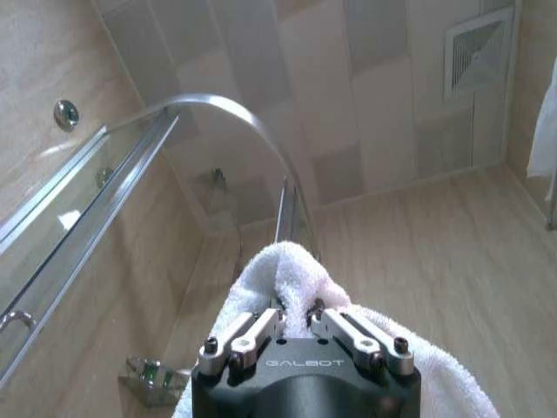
> If you measured straight from the spot at (479, 20) to the spot at (537, 81) with a ruler, what would you get? Reply in plain English.
They're about 0.3 m apart.
> Compute the depth of the spot at (537, 81) in camera coordinates. Reply in plain English.
About 1.3 m.
> Please report the distance between the lens and the spot at (128, 212). Reply in plain English.
I'd say 1.5 m.
> The spot at (479, 20) vs the spot at (14, 84): how much deeper into the scene is the first? Reply in plain English.
Roughly 0.3 m farther from the camera.
> Depth of the spot at (439, 19) minus depth of the spot at (21, 304)? Reply in plain English.
Something like 0.7 m.
